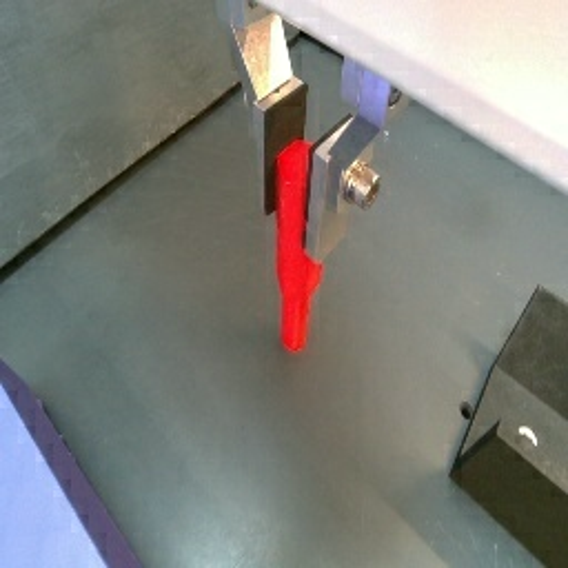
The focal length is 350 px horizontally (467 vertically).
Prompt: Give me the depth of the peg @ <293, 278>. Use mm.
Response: about 178 millimeters

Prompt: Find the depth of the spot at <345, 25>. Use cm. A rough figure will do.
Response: about 7 centimeters

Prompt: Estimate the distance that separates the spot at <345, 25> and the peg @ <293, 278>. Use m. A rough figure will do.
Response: about 0.11 meters

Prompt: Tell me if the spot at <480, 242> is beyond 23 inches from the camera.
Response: no

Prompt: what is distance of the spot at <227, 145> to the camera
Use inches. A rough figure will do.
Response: about 12 inches

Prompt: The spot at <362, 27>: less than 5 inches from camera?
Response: yes

